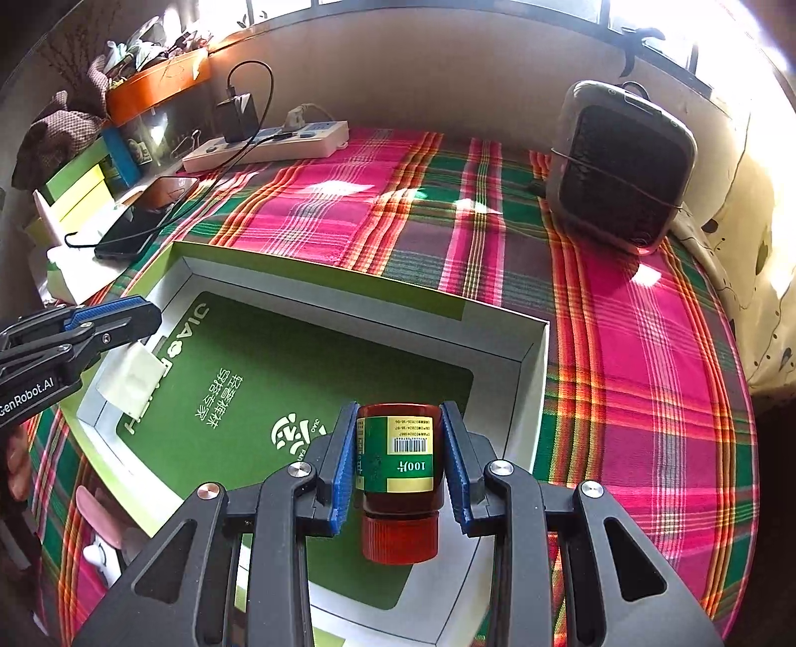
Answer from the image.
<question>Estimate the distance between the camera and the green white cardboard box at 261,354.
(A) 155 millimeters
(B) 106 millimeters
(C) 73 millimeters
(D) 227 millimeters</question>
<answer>(A) 155 millimeters</answer>
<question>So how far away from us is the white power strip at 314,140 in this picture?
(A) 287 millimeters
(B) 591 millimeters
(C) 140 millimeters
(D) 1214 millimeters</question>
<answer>(A) 287 millimeters</answer>
